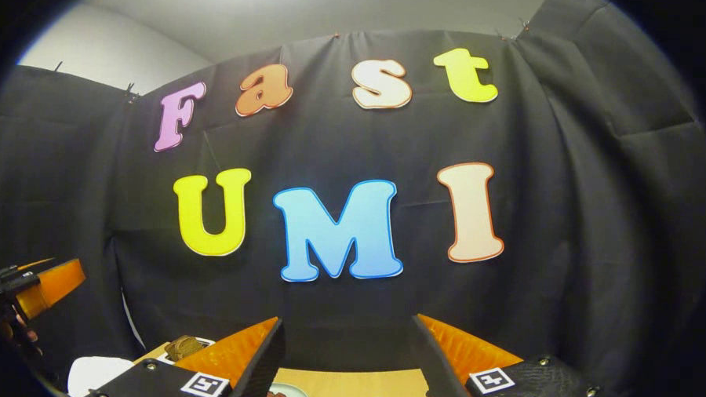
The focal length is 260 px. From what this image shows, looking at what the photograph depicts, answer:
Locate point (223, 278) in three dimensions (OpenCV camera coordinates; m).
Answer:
(-0.423, 0.291, 0.708)

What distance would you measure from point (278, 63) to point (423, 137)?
64.0 centimetres

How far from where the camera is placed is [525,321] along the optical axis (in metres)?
0.56

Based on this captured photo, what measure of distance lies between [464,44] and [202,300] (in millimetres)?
1521

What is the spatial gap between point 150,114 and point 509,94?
1.49 meters

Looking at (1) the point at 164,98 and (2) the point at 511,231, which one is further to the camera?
(1) the point at 164,98

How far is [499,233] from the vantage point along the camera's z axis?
0.65 meters

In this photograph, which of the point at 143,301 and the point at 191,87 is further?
the point at 191,87

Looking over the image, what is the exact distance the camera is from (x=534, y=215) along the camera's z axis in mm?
621

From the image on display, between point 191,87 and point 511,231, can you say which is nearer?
point 511,231

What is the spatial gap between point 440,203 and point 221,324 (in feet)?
2.78

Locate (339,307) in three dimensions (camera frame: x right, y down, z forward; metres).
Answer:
(-0.038, 0.355, 0.665)

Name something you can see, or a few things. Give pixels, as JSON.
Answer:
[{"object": "rice cooker", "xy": [98, 376]}]

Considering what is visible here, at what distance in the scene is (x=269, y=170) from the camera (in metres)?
0.75

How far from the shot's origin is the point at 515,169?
0.67 meters

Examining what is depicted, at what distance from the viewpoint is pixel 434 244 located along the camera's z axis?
67.0 centimetres

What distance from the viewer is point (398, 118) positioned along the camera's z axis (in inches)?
29.46

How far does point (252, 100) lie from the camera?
0.80 m
